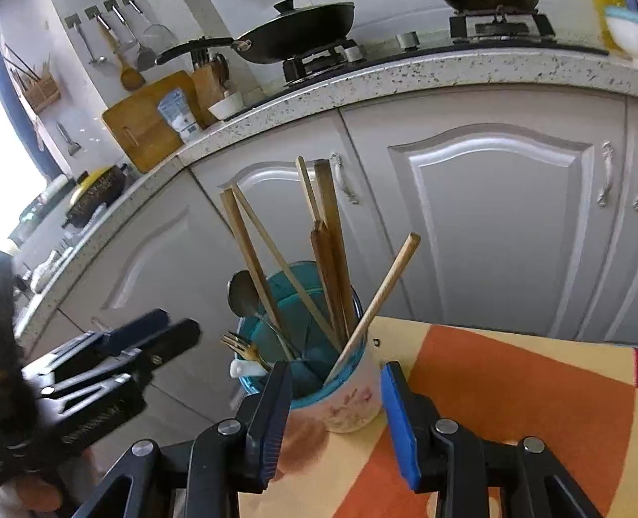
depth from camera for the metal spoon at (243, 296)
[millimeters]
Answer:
250 millimeters
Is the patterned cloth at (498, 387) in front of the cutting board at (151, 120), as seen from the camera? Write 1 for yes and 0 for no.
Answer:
1
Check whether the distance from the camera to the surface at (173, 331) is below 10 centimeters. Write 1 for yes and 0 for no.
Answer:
0
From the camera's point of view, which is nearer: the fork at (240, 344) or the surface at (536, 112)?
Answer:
The fork at (240, 344)
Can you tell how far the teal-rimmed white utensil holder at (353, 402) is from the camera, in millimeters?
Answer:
218 millimeters
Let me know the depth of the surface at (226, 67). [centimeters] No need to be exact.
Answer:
83 centimeters
